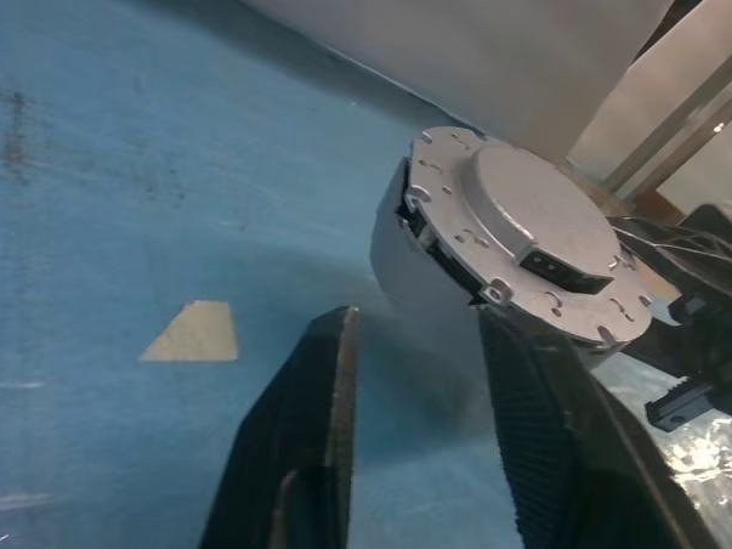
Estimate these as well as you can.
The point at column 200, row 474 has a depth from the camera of 12 centimetres.
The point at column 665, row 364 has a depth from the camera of 19 centimetres.
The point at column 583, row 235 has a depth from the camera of 16 centimetres.
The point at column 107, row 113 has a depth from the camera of 21 centimetres.
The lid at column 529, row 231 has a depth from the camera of 14 centimetres.
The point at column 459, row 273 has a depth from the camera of 14 centimetres.
